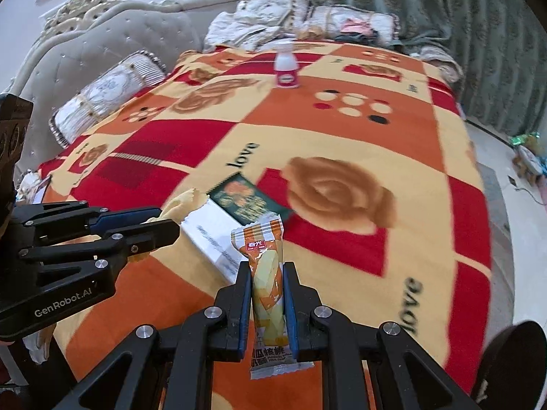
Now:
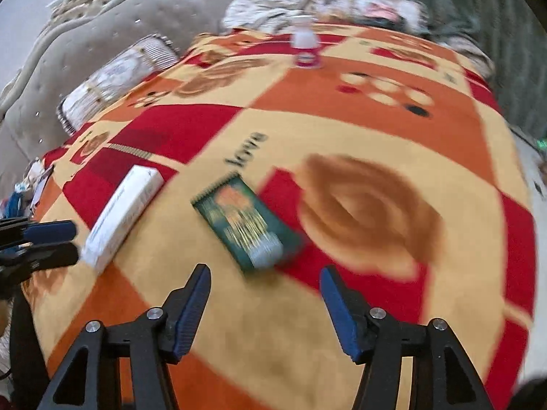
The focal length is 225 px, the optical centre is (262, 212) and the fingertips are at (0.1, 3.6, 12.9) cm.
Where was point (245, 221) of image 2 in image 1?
[249, 204]
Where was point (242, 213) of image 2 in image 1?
[246, 199]
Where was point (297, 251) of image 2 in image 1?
[289, 221]
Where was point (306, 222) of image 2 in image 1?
[293, 203]
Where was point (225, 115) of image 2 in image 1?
[222, 128]
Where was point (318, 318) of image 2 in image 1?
[309, 265]
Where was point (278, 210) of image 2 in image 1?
[272, 196]
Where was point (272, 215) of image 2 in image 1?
[269, 199]
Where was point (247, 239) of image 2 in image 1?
[253, 215]
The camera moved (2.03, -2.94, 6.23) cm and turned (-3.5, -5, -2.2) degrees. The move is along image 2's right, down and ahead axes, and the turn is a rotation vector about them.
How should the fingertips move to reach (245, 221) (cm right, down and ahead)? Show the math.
Match in image 1: (249, 204)
Lens distortion: small
Corrected for the turn = (249, 204) rotated by (3.5, 5, 2.2) degrees = (269, 190)
Parallax in y = 190 − 221 = -31 px
Pixels from centre = 190 − 212 = -22 px
Depth = (focal length × move down − pixels from centre × move ahead) ÷ parallax = (225 × (-2.94) − (-22) × 6.23) ÷ (-31) = (-661.5 − (-137.06)) ÷ (-31) = -524.44 ÷ (-31) = 16.9 cm
Right of the camera = (x − centre x) × depth ÷ focal length = (245 − 262) × 16.9 ÷ 225 = -1.3 cm
Down from the camera = (y − centre y) × depth ÷ focal length = (221 − 212) × 16.9 ÷ 225 = 0.7 cm
From the fingertips = (right, down, depth) − fingertips = (-1.3, 0.7, 16.9) − (0.1, 3.6, 12.9) = (-1.4, -2.9, 4.0) cm
Would the fingertips close on that exact spot? no
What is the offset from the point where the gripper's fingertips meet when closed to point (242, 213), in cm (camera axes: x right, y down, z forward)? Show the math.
Match in image 1: (246, 199)
Lens distortion: small
Corrected for the turn = (246, 199) rotated by (3.5, 5, 2.2) degrees = (266, 185)
Parallax in y = 185 − 213 = -28 px
Pixels from centre = 185 − 212 = -27 px
Depth = (focal length × move down − pixels from centre × move ahead) ÷ parallax = (225 × (-2.94) − (-27) × 6.23) ÷ (-28) = (-661.5 − (-168.21)) ÷ (-28) = -493.29 ÷ (-28) = 17.6 cm
Right of the camera = (x − centre x) × depth ÷ focal length = (242 − 262) × 17.6 ÷ 225 = -1.6 cm
Down from the camera = (y − centre y) × depth ÷ focal length = (213 − 212) × 17.6 ÷ 225 = 0.1 cm
From the fingertips = (right, down, depth) − fingertips = (-1.6, 0.1, 17.6) − (0.1, 3.6, 12.9) = (-1.7, -3.5, 4.7) cm
Would the fingertips close on that exact spot? no
